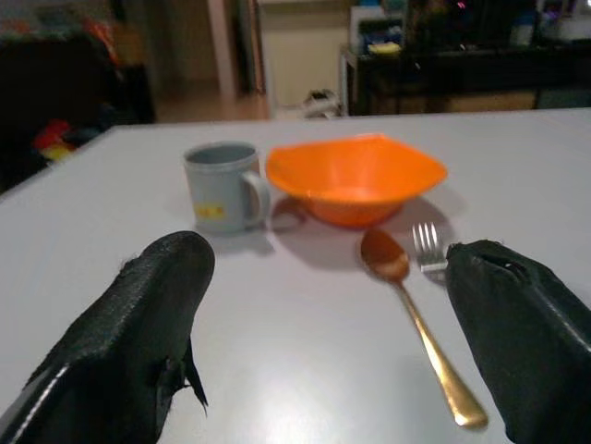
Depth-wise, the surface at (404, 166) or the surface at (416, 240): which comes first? The surface at (416, 240)
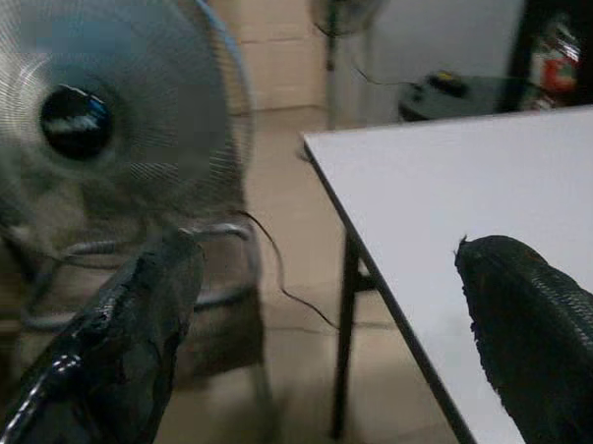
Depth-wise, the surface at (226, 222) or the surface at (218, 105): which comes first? The surface at (218, 105)
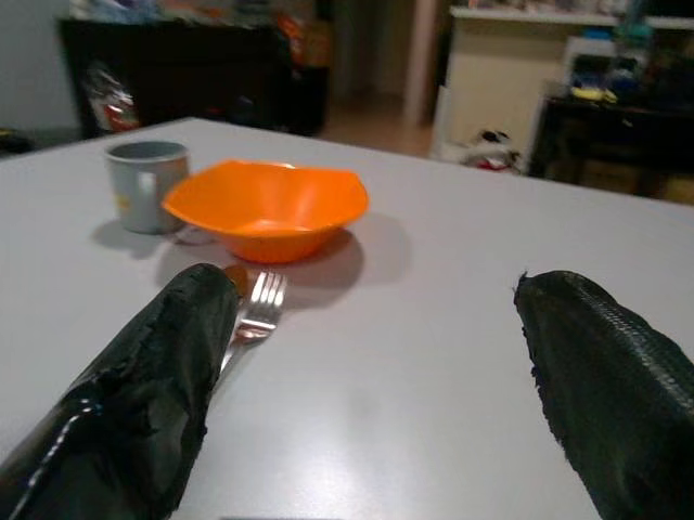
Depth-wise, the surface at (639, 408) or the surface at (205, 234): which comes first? The surface at (639, 408)
